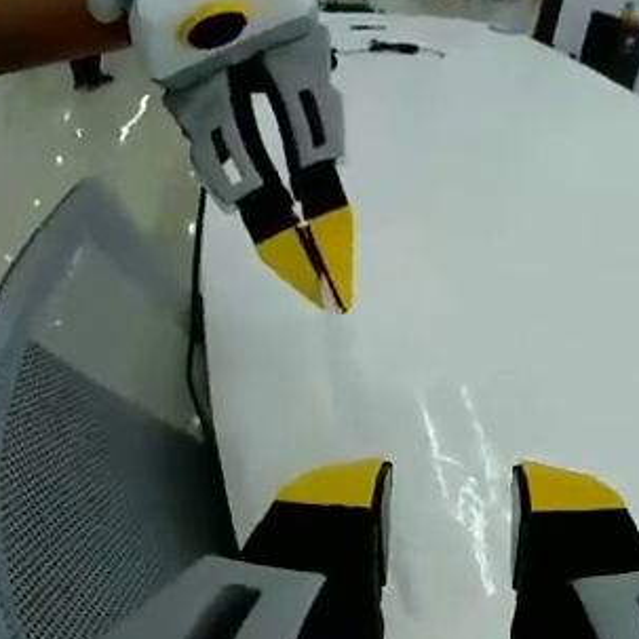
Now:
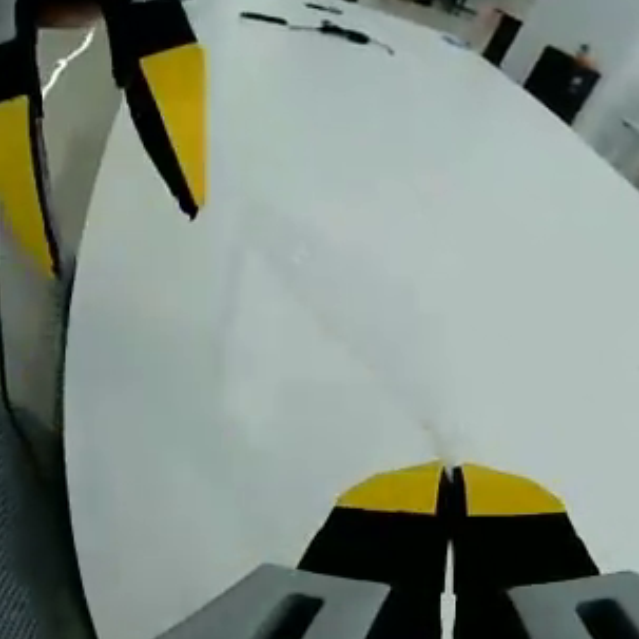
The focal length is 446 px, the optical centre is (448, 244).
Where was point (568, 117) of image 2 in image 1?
[628, 79]
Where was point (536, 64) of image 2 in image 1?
[586, 33]
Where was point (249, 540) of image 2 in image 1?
hidden
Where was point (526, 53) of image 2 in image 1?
[574, 24]
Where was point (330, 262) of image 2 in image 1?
[420, 258]
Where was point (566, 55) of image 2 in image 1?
[613, 18]
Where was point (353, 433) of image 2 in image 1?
[457, 395]
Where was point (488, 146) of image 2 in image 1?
[549, 126]
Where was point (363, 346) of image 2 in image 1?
[459, 324]
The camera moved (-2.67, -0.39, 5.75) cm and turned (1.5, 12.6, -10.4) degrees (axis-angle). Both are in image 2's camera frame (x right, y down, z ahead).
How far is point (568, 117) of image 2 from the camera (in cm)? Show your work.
In image 1: (628, 79)
Lens distortion: too large to triangulate
Depth by eye: about 252.2 cm
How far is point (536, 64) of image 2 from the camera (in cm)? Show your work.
In image 1: (586, 33)
Lens distortion: too large to triangulate
Depth by eye: about 263.6 cm
